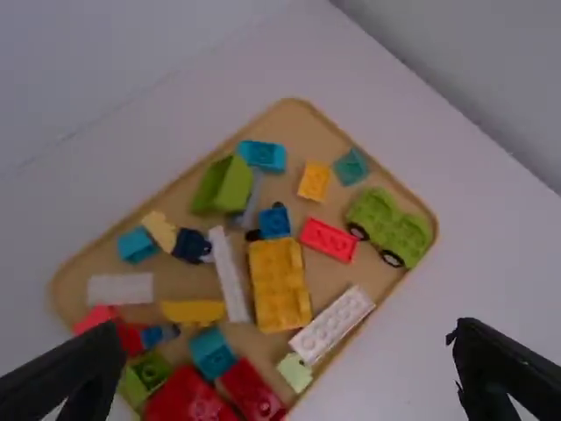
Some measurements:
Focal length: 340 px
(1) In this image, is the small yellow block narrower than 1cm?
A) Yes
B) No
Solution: B
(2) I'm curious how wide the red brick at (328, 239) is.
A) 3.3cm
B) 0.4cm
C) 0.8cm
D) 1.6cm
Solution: A
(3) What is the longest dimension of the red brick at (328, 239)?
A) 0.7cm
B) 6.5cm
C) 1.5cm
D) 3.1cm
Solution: B
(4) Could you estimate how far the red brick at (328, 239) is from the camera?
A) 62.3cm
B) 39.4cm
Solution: B
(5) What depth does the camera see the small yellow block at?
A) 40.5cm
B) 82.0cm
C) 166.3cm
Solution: A
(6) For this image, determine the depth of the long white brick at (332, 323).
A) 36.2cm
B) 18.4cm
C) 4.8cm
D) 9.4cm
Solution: A
